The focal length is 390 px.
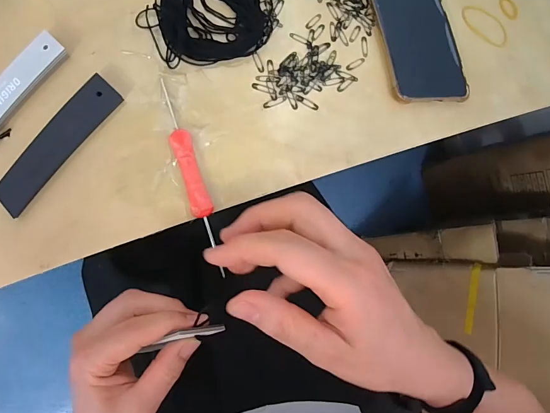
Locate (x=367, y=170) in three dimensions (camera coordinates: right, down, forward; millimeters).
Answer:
(263, -101, 1070)

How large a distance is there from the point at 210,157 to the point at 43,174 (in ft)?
0.42

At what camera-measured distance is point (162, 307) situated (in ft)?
0.74

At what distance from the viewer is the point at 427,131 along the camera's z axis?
11.96 inches

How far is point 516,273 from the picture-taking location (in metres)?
0.64

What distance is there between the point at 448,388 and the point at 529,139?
764 mm

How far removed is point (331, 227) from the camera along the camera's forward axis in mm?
208

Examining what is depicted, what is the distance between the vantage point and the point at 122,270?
0.43 meters

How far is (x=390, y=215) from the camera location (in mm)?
1119

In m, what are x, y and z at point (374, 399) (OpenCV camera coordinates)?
(0.080, 0.145, 0.264)

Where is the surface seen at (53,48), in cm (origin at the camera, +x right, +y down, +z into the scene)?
(-17.1, -13.0, 25.3)

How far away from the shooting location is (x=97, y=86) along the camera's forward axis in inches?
10.33

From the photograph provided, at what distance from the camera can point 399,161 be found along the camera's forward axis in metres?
1.08

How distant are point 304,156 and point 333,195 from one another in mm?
818

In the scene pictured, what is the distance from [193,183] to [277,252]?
0.348 feet

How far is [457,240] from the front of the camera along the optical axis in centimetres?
76.8

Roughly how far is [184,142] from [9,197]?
147 mm

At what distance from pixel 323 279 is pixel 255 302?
0.118ft
